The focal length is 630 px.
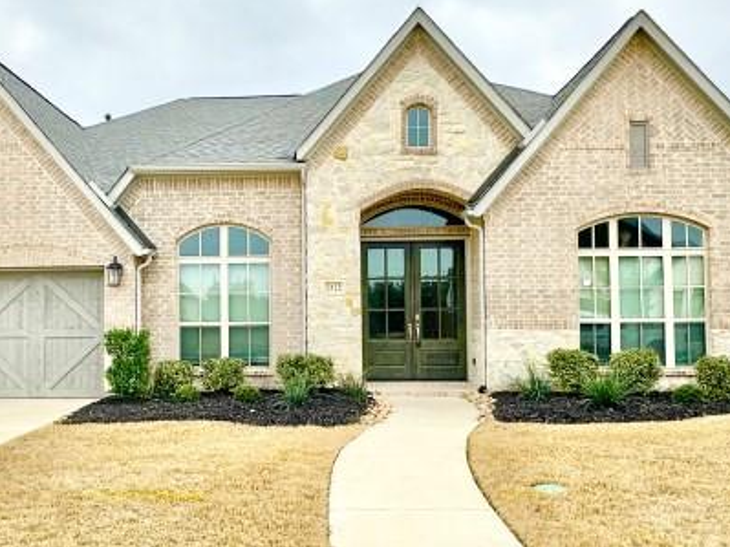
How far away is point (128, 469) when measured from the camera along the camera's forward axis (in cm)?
637

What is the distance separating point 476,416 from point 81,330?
784 cm

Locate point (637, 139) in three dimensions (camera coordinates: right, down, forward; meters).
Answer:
(5.10, -2.53, 12.74)

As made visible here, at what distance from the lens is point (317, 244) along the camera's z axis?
12.6m

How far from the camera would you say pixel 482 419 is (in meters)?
10.2

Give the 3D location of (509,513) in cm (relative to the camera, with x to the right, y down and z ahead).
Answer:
(118, 200, 540)

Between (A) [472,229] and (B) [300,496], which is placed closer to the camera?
(B) [300,496]

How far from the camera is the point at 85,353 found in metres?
12.2

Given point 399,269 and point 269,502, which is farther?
point 399,269

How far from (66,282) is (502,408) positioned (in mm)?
8750

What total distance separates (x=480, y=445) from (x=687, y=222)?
7220 mm

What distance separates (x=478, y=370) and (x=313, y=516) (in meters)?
8.06

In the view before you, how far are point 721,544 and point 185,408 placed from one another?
7.96 metres

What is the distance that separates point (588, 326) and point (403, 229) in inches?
164

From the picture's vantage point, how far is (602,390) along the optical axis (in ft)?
34.9

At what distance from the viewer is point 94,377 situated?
12.2 meters

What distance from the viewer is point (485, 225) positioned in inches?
483

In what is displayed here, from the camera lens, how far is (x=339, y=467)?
6.98 metres

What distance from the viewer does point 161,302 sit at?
12.8 m

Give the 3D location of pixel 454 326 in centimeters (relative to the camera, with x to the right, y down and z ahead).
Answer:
(192, 117, 1418)

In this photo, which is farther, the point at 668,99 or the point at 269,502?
the point at 668,99
